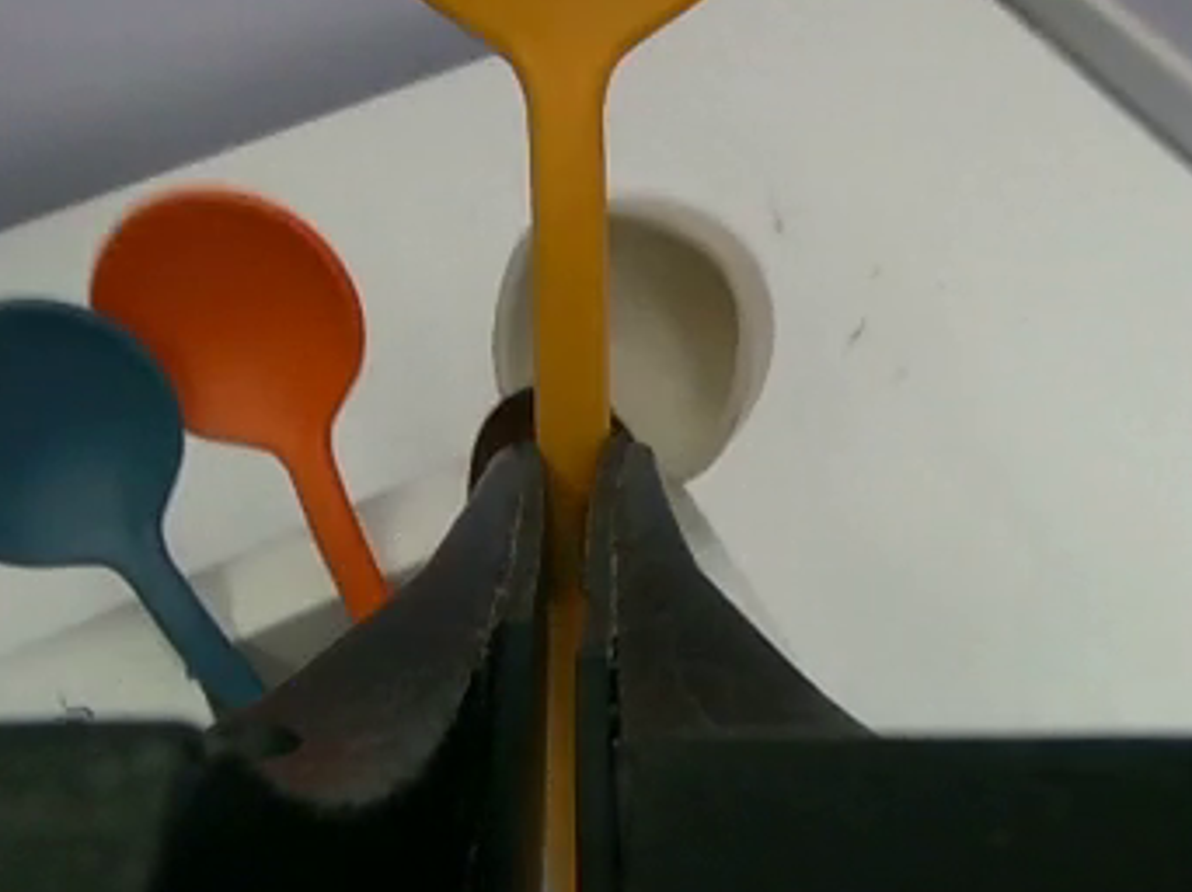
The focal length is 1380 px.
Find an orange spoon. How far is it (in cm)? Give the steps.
Position in the image: (224, 280)
Endpoints: (218, 438), (363, 324)
Size in pixels = sqrt((363 - 218)^2 + (438 - 324)^2) = 184 px
Actual size: about 3.0 cm
Distance = focal length * actual size / size in pixels = 1380 * 3.0 / 184 = 22.5 cm
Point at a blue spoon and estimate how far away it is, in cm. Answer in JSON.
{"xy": [33, 419], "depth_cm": 21.1}
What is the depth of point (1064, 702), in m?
0.340
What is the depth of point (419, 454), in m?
0.399
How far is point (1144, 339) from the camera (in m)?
0.411
